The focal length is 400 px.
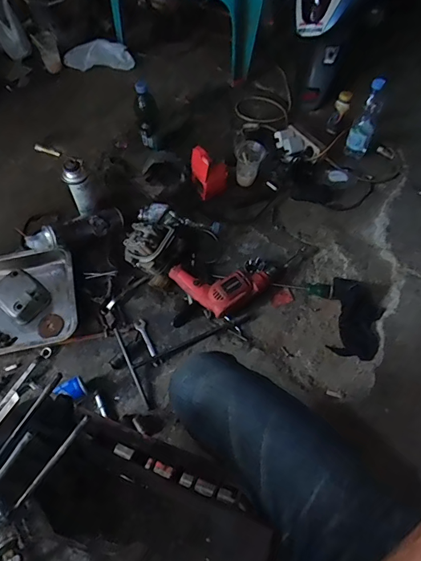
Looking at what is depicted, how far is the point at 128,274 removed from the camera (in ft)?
3.40

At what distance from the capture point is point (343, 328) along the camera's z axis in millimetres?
940

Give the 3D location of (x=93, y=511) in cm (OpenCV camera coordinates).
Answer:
(-14.8, 29.1, 50.3)

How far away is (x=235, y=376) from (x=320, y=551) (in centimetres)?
23.4

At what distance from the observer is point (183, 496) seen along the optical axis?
1.731ft

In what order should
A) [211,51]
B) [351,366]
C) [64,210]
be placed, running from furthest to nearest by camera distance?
[211,51], [64,210], [351,366]

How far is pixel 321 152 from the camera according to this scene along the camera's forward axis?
3.946 feet

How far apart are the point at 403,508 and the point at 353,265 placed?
0.61m

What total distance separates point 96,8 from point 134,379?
5.130ft

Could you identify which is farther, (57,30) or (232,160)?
(57,30)

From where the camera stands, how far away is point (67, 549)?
0.40 metres

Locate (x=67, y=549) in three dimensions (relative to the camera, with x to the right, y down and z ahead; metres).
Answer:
(-0.144, 0.270, 0.400)

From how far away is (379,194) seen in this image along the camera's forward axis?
116.3cm

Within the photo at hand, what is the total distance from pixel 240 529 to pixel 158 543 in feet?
0.34

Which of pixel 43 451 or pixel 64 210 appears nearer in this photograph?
pixel 43 451

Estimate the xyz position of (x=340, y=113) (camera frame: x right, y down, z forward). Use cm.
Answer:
(40.3, -52.0, 123.7)

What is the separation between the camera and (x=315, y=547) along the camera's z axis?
483 mm

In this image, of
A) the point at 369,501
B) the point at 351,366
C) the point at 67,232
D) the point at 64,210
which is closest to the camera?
the point at 369,501

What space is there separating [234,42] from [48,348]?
1.20 meters

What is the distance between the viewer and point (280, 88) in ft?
4.68

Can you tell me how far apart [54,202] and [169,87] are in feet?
2.08

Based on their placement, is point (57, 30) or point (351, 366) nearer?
point (351, 366)

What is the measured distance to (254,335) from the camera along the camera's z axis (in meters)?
0.95
